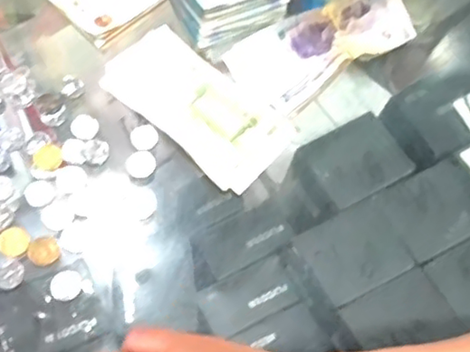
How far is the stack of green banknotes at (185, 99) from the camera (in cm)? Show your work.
Edges: (127, 47), (268, 168)
Real size ≈ 13.0 cm
Apparent size = √((268 - 127)² + (168 - 47)²) = 186 px
Focal length ≈ 610 px
Distance = focal length · real size / apparent size = 610 · 13.0 / 186 = 42.6 cm
